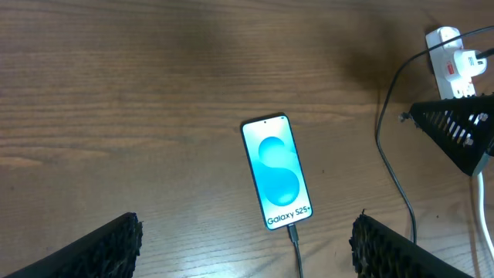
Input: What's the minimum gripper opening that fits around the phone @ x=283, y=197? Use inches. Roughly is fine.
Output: About 3 in.
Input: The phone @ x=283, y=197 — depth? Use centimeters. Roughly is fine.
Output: About 37 cm.
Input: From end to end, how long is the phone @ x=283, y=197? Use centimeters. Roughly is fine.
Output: About 16 cm.
